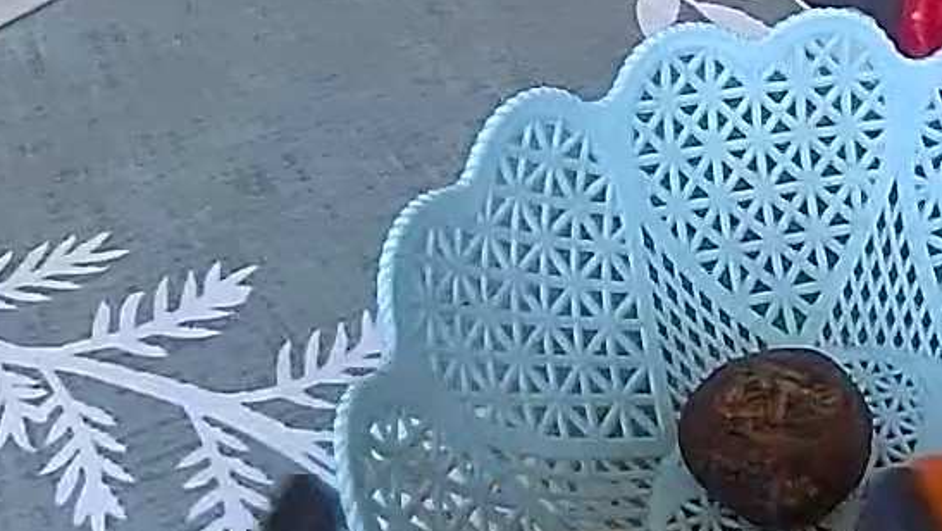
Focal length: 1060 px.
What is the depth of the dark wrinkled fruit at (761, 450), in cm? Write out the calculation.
Physical span ≈ 3.6 cm
Edge pixels: (709, 494), (848, 378)
Span in pixels = √((848 - 709)² + (494 - 378)²) = 181 px
Depth = focal length × physical span / span in pixels = 1060 × 3.6 / 181 = 21.1 cm
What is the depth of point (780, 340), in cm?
24.3
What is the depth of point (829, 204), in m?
0.250
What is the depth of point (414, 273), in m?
0.185
